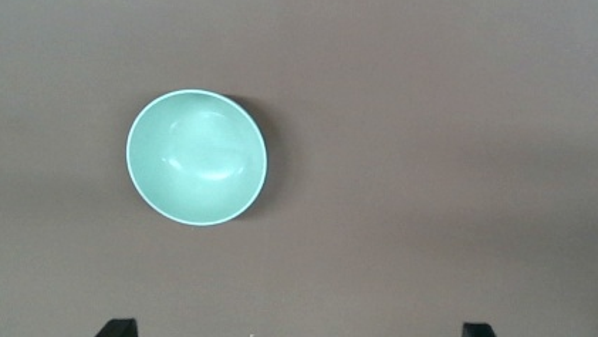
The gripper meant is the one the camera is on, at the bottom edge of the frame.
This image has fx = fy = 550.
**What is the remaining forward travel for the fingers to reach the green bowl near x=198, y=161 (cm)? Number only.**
41.8

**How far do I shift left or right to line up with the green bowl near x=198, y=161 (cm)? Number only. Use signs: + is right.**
-13.6

